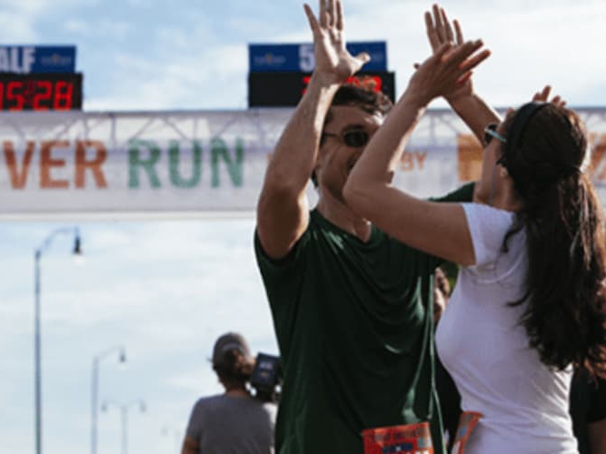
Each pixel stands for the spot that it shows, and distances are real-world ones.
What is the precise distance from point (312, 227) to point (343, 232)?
13cm

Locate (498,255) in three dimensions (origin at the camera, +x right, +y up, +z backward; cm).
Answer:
(54, -8, -370)

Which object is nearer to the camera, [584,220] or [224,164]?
[584,220]

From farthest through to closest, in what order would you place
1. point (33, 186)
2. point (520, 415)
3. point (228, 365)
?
point (33, 186) → point (228, 365) → point (520, 415)

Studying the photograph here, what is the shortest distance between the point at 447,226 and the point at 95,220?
724 inches

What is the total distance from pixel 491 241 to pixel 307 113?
2.18 ft

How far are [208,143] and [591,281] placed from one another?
1819 centimetres

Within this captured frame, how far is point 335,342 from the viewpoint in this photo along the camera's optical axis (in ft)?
13.0

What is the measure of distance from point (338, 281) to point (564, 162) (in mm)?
758

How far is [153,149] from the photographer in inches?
853

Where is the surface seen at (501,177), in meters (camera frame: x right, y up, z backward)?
(0.57, 0.14, -3.85)

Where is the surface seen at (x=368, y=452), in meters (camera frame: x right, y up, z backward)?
(0.19, -0.65, -3.87)

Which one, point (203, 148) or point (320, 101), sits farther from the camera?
point (203, 148)

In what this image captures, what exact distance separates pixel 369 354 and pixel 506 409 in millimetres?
474

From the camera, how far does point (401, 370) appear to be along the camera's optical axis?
3.98m

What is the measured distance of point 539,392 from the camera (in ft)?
12.1

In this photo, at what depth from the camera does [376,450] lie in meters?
3.88

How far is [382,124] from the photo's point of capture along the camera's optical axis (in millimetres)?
3952

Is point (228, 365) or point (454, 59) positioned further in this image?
point (228, 365)

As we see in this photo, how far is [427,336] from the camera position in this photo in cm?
411

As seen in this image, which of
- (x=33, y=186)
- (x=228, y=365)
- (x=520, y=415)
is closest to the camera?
(x=520, y=415)

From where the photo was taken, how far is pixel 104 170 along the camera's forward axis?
21.6 metres

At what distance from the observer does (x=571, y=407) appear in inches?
192
